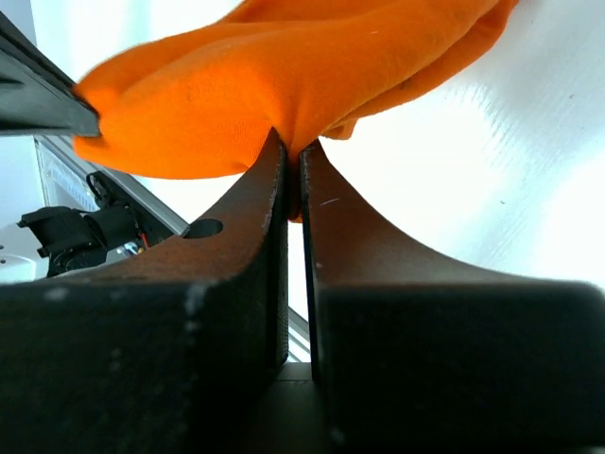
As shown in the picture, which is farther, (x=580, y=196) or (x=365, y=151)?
(x=365, y=151)

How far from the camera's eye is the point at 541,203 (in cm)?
25.3

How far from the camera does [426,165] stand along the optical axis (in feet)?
0.994

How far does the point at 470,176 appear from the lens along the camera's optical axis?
0.927ft

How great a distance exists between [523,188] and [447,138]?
0.238 feet

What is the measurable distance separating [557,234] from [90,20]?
27.39 inches

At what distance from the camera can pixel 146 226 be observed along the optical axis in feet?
1.853

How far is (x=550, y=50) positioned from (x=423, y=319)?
11.48 inches

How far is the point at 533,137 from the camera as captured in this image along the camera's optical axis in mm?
256

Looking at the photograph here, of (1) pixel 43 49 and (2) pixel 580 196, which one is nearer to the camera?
(2) pixel 580 196

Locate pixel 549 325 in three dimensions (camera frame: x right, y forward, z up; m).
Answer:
(0.028, 0.037, -0.017)

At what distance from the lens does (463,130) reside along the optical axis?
285 millimetres

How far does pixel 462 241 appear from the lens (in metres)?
0.286

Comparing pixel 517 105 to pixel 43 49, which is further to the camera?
pixel 43 49

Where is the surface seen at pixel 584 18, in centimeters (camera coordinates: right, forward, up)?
(19.4, 23.8, 11.3)

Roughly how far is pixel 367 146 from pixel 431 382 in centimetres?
30.9

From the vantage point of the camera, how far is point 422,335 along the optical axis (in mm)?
36

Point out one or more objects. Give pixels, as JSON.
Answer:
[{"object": "orange cloth", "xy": [293, 81]}]
